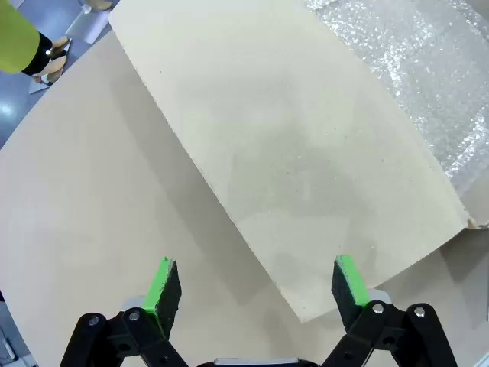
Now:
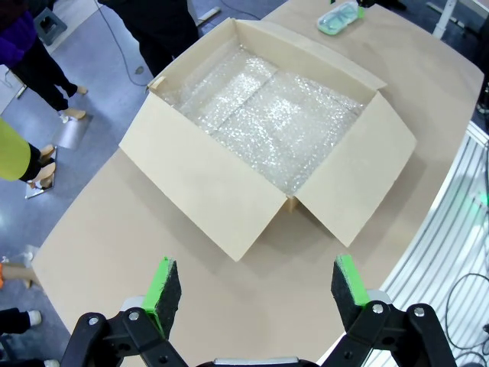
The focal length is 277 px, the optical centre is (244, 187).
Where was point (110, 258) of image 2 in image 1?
[63, 219]
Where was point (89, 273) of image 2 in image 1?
[33, 235]
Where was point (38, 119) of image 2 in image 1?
[59, 9]
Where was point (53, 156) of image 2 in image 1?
[66, 49]
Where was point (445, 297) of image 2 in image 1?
out of view
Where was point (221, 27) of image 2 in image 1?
out of view
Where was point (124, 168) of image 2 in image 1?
[115, 61]
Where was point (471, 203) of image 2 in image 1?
out of view
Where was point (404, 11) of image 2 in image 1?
out of view
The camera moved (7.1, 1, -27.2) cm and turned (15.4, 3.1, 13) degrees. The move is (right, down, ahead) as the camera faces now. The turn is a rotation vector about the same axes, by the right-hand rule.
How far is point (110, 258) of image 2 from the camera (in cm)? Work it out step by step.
Same point in image 1: (63, 219)
Lens distortion: too large to triangulate
Estimated depth ≈ 50.7 cm
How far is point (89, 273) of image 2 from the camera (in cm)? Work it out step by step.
Same point in image 1: (33, 235)
Lens distortion: too large to triangulate
Estimated depth ≈ 50.2 cm
